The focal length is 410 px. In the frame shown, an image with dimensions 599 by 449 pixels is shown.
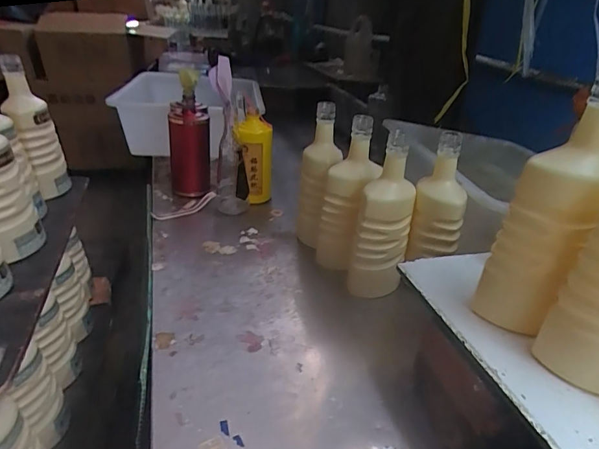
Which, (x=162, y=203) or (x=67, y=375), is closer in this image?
(x=67, y=375)

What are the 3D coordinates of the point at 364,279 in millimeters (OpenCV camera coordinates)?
(103, 87, 634)

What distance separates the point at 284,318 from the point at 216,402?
0.16 meters

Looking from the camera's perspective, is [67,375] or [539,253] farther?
[67,375]

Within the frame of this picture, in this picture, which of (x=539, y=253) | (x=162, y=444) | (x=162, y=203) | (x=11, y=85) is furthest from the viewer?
(x=162, y=203)

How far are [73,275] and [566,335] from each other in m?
0.84

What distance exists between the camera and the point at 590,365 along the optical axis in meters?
0.33

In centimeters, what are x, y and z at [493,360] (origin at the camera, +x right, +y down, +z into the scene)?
(18.2, 12.8, 36.8)

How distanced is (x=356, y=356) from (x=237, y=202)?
43.2 cm

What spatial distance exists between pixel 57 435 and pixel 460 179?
739mm

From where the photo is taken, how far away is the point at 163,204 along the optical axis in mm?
873

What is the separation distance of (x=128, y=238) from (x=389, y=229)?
128.7 centimetres

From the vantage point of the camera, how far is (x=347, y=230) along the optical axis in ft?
2.14

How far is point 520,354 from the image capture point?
0.38 meters

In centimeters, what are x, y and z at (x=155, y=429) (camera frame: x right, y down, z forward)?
(-14.5, 20.9, 43.1)

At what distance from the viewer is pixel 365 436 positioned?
0.43 m

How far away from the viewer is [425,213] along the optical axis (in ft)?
1.97

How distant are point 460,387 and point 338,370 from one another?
0.17m

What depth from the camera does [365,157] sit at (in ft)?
2.14

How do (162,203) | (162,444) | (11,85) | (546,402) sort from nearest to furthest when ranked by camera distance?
(546,402), (162,444), (11,85), (162,203)

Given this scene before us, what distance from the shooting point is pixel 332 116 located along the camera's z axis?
682mm

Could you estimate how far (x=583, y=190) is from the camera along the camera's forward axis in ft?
1.09

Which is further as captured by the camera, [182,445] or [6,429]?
[6,429]
